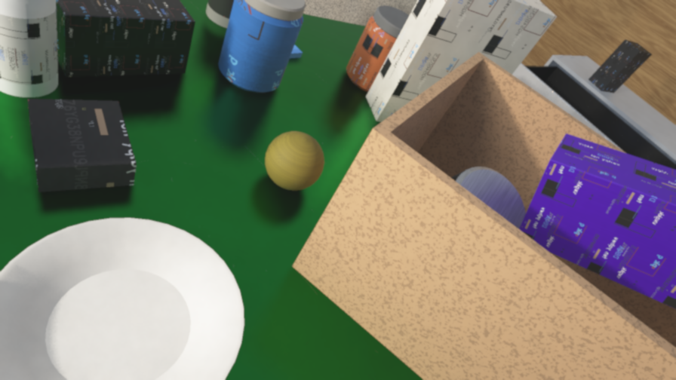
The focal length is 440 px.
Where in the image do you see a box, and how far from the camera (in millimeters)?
(80, 145), 368 millimeters

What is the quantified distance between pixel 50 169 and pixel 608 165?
1.419 feet

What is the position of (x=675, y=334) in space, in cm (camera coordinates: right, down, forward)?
(38.5, 16.5, 50.3)

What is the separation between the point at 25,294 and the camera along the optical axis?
0.951ft

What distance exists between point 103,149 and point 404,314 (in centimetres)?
28.7

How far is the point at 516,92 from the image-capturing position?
0.479m

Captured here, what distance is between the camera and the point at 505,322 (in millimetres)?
310

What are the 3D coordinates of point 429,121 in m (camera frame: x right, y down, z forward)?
(0.094, -0.071, 0.451)

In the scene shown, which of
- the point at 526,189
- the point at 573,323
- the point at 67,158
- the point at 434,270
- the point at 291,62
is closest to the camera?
the point at 573,323

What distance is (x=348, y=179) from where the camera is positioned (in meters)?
0.326

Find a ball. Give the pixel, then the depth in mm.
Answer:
[294, 160], 429 mm

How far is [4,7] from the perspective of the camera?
1.161ft

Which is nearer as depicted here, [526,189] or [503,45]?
[526,189]

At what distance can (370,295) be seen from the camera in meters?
0.369

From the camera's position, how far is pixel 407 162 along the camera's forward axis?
0.294 meters

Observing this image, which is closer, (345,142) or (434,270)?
(434,270)

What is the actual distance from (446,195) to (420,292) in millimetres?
90

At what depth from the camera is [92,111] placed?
1.306 ft

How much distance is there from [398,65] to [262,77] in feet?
0.608
